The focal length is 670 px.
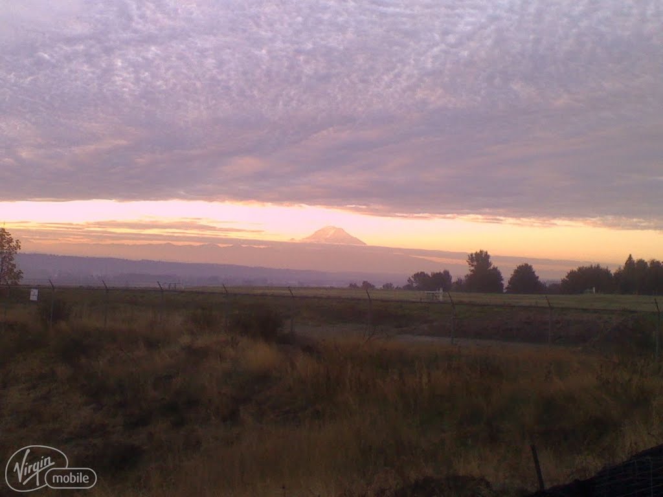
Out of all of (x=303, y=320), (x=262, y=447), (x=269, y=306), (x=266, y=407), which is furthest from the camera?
(x=303, y=320)

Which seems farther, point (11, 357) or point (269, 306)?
point (269, 306)

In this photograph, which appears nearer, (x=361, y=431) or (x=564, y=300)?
(x=361, y=431)

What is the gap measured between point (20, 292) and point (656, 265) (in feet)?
204

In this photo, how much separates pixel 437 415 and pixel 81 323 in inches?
698

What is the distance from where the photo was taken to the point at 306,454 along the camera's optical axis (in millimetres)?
11117

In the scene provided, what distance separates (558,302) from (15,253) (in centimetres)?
3717

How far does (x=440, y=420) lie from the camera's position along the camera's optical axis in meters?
13.1

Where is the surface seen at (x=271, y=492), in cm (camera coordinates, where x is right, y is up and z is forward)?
(-82, -332, 909)

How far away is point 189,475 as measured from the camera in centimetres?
1116

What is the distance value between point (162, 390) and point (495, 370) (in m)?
8.55

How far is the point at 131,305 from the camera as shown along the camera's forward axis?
145 feet

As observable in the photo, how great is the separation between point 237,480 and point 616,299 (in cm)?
4447

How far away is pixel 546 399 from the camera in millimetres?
13258

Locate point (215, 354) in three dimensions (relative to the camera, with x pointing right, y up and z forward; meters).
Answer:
(-3.46, -3.17, 19.98)

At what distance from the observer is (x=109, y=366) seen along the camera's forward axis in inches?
774

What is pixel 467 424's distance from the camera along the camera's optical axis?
42.1 ft

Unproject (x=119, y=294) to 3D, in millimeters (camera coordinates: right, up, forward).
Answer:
(-18474, -4033, 58125)

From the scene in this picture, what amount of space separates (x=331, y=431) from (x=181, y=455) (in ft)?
10.3

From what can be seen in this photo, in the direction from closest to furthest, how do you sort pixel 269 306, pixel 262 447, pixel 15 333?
pixel 262 447, pixel 15 333, pixel 269 306

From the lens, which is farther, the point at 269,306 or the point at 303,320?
the point at 303,320

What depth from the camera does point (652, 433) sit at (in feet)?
32.2

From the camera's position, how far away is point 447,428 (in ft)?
41.3
